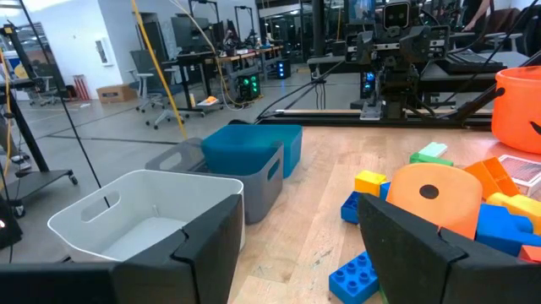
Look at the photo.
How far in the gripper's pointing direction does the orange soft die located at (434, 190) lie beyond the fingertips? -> Approx. 14.3 cm.
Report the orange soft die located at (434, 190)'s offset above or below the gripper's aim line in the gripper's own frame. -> Down 6.9 cm.
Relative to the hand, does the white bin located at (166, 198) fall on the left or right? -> Left.
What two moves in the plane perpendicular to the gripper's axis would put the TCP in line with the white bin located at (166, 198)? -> Left 16.9 cm, down 14.3 cm.
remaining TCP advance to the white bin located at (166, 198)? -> Approx. 26.1 cm.
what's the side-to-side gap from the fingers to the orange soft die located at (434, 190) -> Right 14.8 cm.
